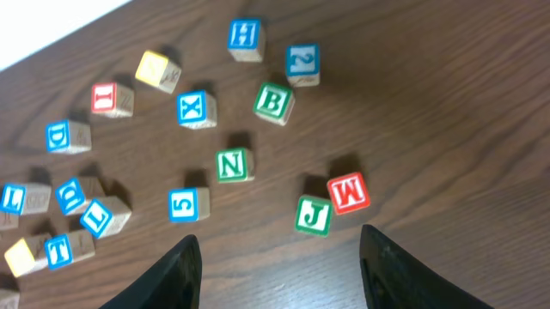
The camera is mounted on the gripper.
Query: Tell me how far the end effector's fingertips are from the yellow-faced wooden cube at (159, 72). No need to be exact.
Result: 26 cm.
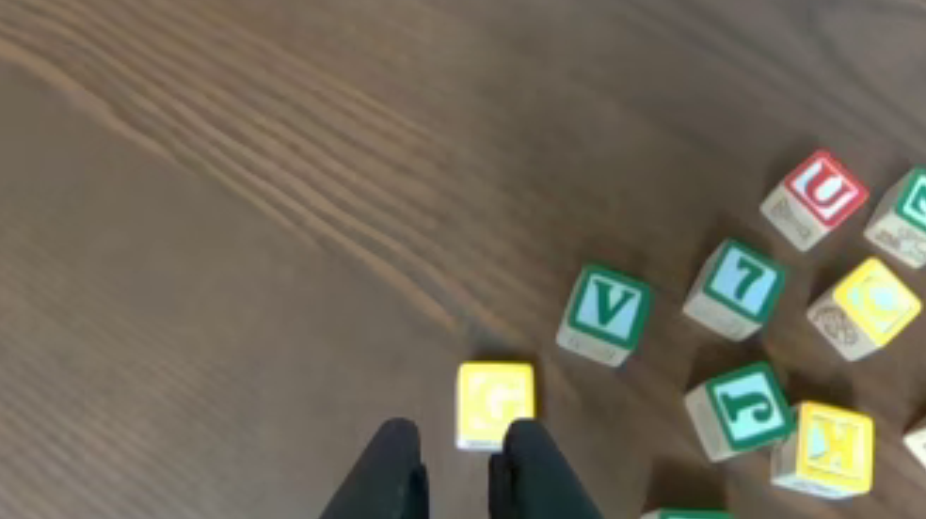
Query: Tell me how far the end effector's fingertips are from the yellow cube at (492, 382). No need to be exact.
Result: 28 cm.
